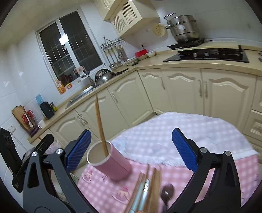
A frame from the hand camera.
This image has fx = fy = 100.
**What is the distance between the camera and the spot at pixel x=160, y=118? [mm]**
387

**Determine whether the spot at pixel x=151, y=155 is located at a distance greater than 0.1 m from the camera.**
Yes

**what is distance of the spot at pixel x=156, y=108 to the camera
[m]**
1.366

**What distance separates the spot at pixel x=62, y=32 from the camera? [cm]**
110.9

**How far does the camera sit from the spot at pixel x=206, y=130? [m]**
0.241

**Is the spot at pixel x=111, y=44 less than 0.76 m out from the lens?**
No

